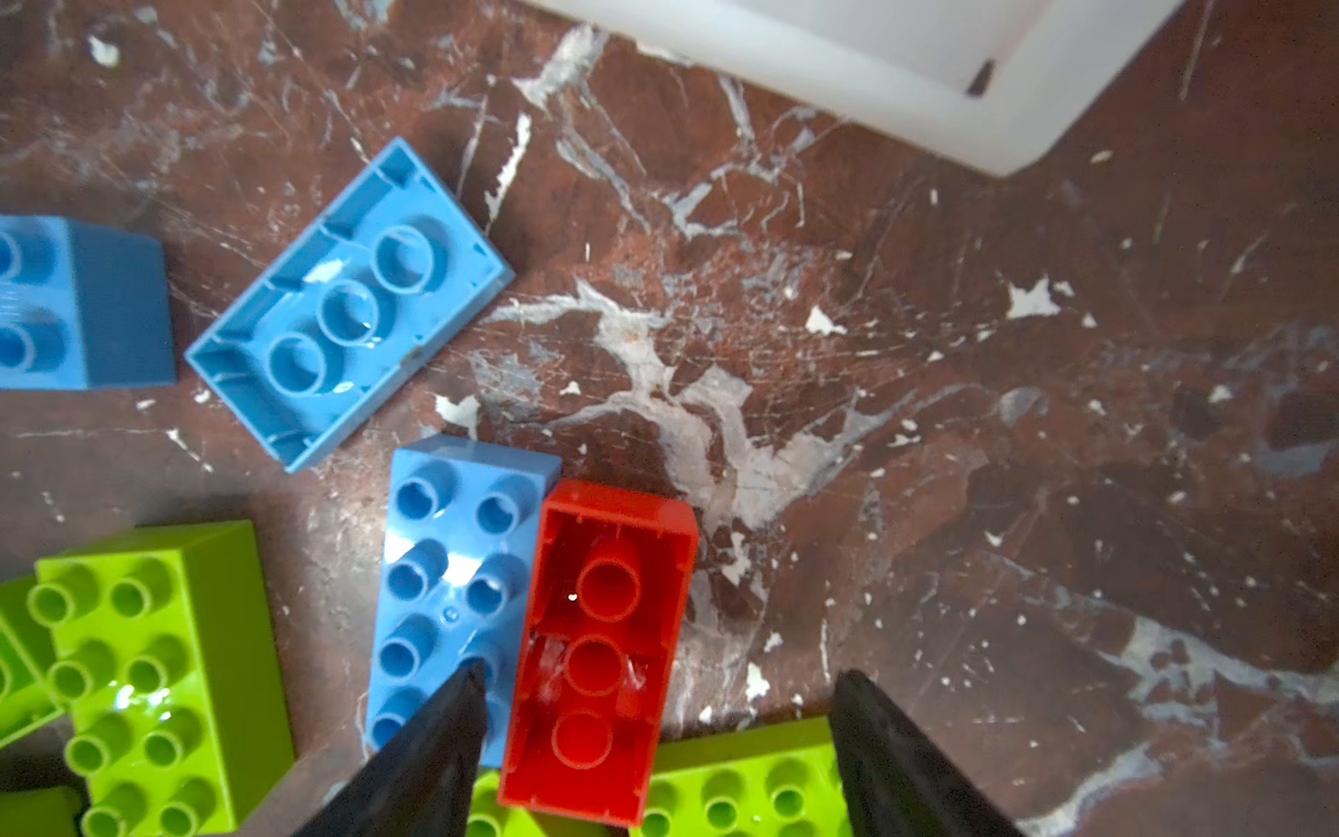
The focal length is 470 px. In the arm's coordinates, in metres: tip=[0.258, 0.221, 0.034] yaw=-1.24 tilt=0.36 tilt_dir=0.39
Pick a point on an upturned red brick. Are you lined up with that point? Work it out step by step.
Upturned red brick: pixel (602, 637)
Spot straight below the gripper: (647, 677)
Gap right in the picture ≈ -0.010 m
Gap up in the picture ≈ 0.009 m
Picture right, in the arm's axes = (cos(yaw), sin(yaw)) = (cos(-1.24), sin(-1.24)) = (0.325, -0.946)
Picture up, in the arm's axes = (-sin(yaw), cos(yaw)) = (0.946, 0.325)
Move = gap right × picture right + gap up × picture up = -0.010 × (0.325, -0.946) + 0.009 × (0.946, 0.325) = (0.005, 0.012) m
Target = tip + move = (0.258, 0.221) + (0.005, 0.012) = (0.263, 0.233) m
Length of the move = √(0.005² + 0.012²) = 0.013 m
Lined up (within 0.02 m)? 0.013 < 0.02, so yes
